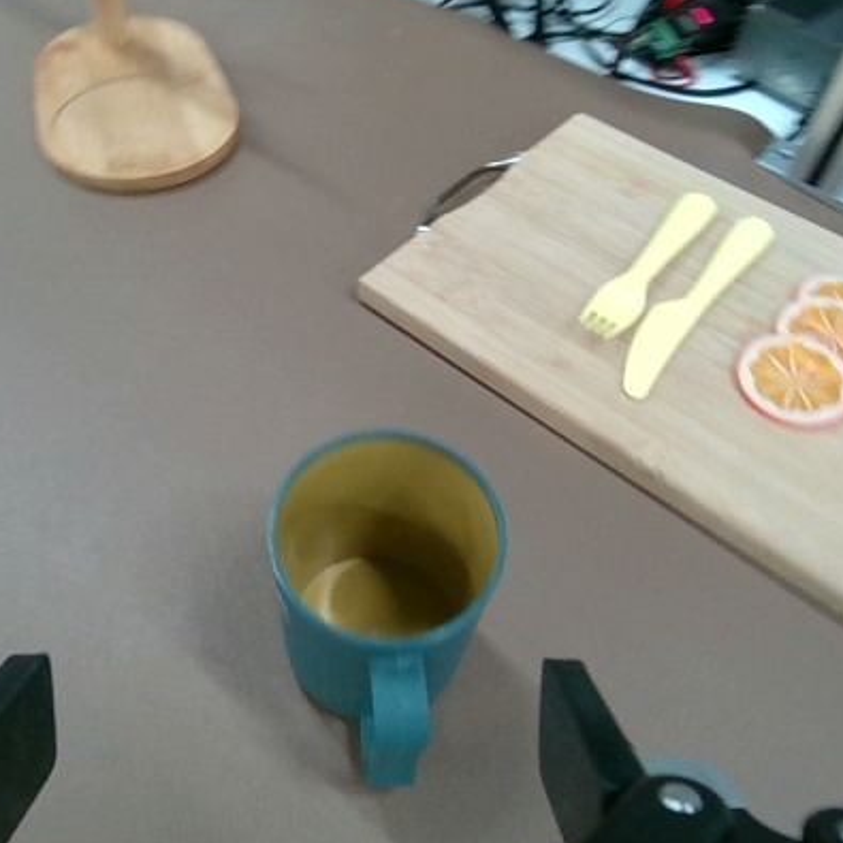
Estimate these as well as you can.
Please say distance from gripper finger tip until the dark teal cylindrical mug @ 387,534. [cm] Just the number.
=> 19.7
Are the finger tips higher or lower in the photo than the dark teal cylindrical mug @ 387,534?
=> lower
